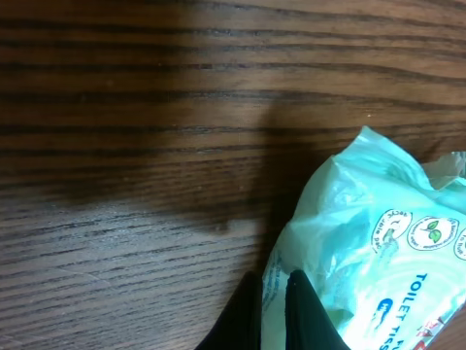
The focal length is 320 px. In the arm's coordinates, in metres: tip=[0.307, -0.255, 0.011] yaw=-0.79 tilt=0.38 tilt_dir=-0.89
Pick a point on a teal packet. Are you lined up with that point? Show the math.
Teal packet: at (382, 238)
Where the gripper would land: (265, 284)
Offset right in the image ≈ 0.032 m
Offset up in the image ≈ 0.016 m
Image right, in the arm's axes = (cos(yaw), sin(yaw)) = (cos(-0.79), sin(-0.79)) = (0.704, -0.710)
Image up, in the arm's axes = (-sin(yaw), cos(yaw)) = (0.710, 0.704)
Move = offset right · image right + offset up · image up = 0.032 · (0.704, -0.710) + 0.016 · (0.710, 0.704) = (0.034, -0.011) m
New position = tip + move = (0.307, -0.255) + (0.034, -0.011) = (0.341, -0.266) m
Length of the move = √(0.034² + (-0.011)²) = 0.036 m
Lined up (within 0.02 m)? 0.036 ≥ 0.02, so no
